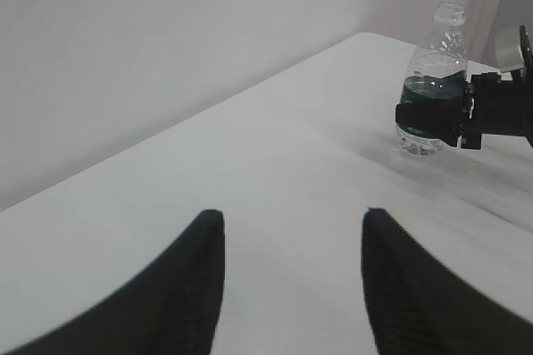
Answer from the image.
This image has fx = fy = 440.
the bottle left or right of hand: Right
